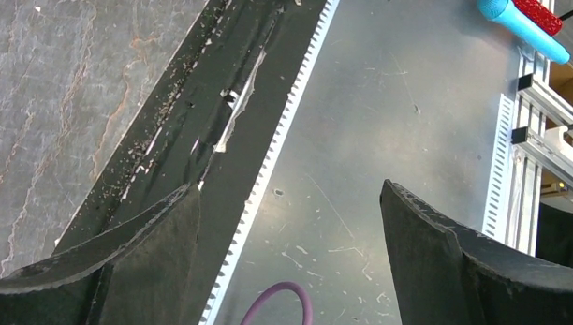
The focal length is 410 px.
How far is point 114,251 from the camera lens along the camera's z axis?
0.087 m

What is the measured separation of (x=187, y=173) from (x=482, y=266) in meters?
0.362

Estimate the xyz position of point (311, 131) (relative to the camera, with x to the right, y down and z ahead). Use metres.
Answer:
(0.030, -0.037, 0.485)

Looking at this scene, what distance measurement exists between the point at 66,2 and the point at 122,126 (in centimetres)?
13.3

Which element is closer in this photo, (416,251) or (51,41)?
(416,251)

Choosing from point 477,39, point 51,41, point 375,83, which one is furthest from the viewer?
point 477,39

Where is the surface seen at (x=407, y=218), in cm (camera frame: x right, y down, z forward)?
(3.4, 1.6, 11.5)

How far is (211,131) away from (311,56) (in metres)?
0.169

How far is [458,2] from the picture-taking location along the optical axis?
0.672m

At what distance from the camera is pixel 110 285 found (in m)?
0.077

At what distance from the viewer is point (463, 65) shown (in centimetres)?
64.7

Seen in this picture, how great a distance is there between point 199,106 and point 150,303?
0.348 m

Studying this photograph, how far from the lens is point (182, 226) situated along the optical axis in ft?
0.407

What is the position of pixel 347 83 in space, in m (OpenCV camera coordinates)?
(0.080, -0.103, 0.525)

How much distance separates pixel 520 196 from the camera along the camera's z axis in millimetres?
650

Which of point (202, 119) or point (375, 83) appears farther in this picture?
point (375, 83)

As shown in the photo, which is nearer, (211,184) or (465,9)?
(211,184)

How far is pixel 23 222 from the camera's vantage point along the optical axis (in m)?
0.342

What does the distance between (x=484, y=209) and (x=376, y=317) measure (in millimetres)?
254

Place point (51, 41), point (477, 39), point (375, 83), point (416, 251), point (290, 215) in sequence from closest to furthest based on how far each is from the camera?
point (416, 251)
point (51, 41)
point (290, 215)
point (375, 83)
point (477, 39)

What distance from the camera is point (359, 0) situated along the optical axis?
0.566 m

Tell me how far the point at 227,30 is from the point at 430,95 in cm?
31.6

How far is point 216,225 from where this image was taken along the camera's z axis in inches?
16.23
